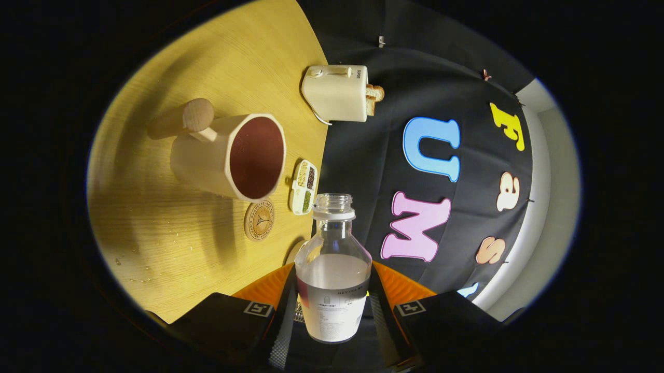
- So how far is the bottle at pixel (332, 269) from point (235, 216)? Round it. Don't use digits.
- Seventeen centimetres
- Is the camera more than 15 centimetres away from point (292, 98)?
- Yes
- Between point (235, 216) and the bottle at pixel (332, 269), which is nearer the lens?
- The bottle at pixel (332, 269)
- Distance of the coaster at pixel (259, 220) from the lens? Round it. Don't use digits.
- Twenty-six centimetres
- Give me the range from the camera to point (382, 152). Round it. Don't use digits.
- Sixty-eight centimetres
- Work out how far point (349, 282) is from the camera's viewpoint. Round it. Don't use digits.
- Ten centimetres
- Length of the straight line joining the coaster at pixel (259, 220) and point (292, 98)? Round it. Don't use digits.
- Thirty-one centimetres
